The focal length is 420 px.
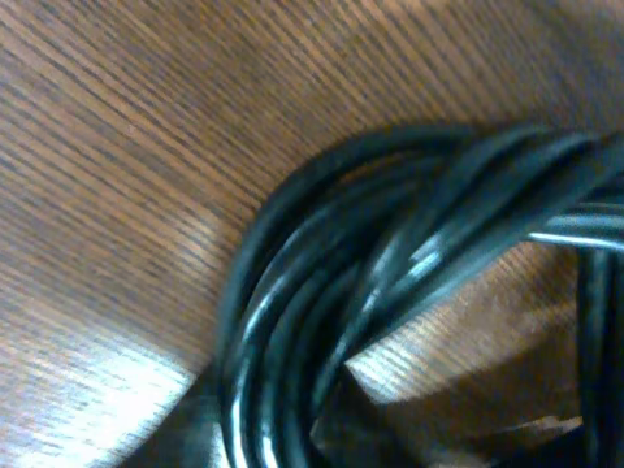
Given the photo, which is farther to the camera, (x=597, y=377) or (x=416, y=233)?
(x=597, y=377)

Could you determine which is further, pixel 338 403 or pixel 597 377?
pixel 597 377

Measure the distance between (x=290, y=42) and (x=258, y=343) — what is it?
5.6 cm

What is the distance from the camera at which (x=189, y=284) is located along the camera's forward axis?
8.5 cm

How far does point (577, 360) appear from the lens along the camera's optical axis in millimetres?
120

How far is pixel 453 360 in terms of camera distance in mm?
114

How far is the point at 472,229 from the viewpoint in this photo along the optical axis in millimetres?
80

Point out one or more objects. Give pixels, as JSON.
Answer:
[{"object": "cables", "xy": [414, 247]}]

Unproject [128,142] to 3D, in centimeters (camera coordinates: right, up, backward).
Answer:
(-3.2, 1.6, -7.1)

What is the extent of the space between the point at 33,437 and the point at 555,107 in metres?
0.14

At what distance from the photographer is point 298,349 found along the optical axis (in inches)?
3.36

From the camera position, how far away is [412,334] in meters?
0.11

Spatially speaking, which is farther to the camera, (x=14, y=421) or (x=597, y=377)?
(x=597, y=377)

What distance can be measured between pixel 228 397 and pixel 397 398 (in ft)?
0.17

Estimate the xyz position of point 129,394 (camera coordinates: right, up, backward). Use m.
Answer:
(-0.041, -0.036, -0.092)

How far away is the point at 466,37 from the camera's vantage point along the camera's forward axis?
3.12 inches

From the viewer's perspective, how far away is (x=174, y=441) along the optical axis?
0.196 feet

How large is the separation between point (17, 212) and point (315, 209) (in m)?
0.05
